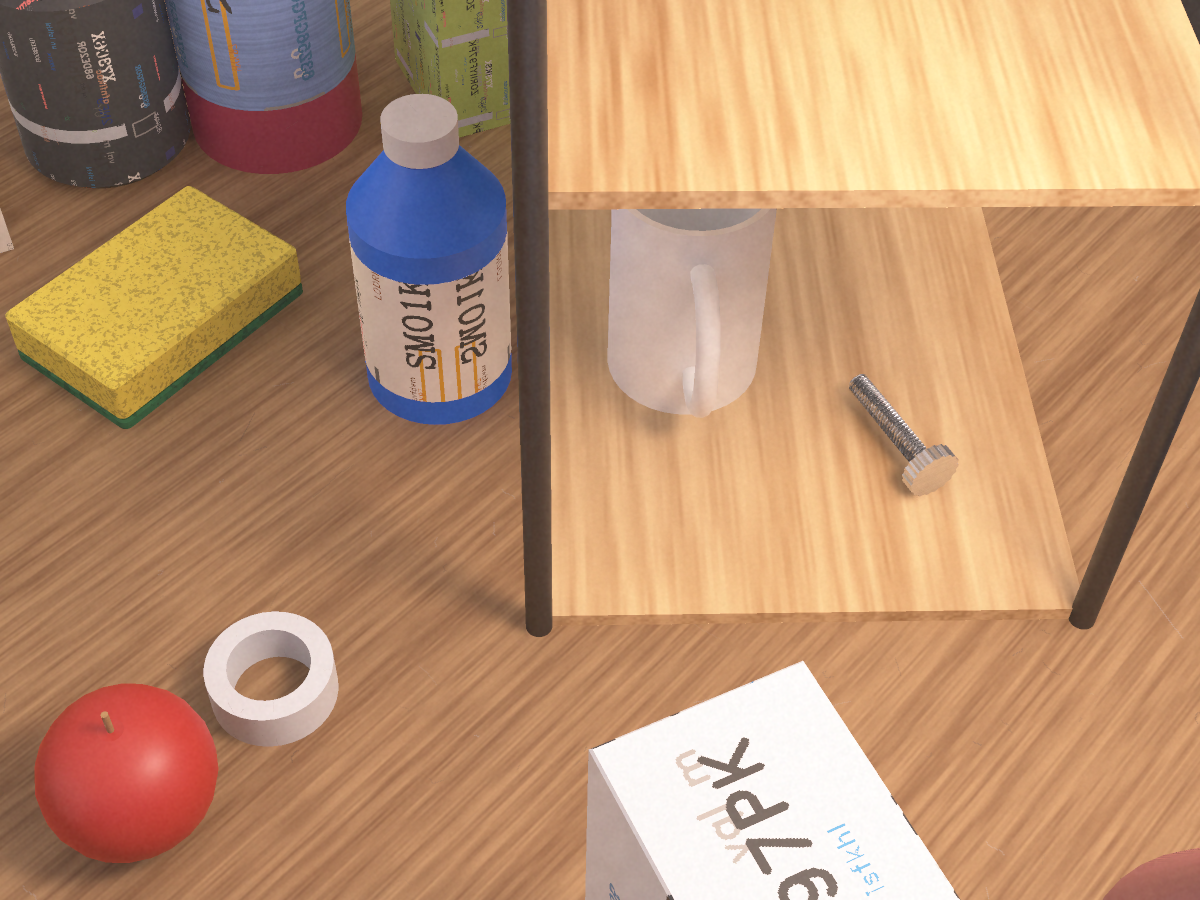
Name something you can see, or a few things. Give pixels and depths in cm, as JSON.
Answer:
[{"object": "sponge", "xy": [155, 305], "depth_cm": 74.7}]

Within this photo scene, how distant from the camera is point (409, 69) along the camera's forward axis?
0.888m

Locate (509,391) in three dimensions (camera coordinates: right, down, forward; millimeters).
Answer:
(-41, -26, 756)

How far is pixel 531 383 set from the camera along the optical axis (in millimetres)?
557

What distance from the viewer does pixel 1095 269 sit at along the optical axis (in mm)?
814

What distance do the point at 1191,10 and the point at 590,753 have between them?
3.104ft

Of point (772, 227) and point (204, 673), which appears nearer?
point (204, 673)

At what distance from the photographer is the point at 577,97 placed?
0.529 metres

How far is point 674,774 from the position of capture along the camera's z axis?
41.8 cm

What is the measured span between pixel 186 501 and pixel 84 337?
89mm

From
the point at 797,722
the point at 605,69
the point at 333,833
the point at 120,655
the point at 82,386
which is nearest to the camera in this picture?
the point at 797,722

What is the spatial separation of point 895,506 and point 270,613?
26.2 cm

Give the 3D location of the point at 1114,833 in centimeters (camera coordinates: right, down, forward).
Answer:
(19.0, 14.2, 62.0)

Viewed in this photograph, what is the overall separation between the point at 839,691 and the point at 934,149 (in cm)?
23.5

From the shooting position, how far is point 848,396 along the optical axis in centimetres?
74.8

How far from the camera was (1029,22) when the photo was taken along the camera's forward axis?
0.559m

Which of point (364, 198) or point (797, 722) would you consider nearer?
point (797, 722)

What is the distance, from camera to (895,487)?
0.715 meters
